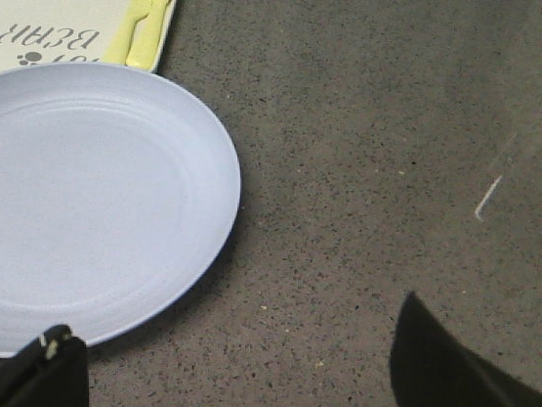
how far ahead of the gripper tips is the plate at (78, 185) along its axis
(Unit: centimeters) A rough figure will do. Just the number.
22
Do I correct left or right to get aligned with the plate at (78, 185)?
left
